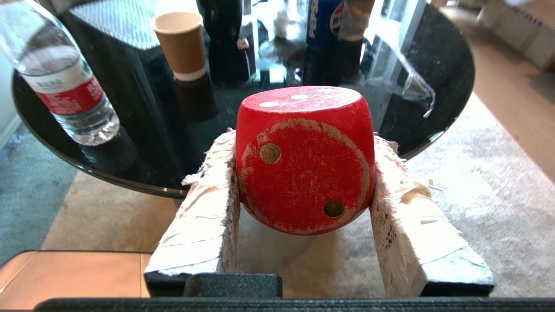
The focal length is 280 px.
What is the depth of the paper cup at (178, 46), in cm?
43.7
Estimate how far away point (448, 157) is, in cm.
93.9
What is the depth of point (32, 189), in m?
0.852
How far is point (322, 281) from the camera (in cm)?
68.4
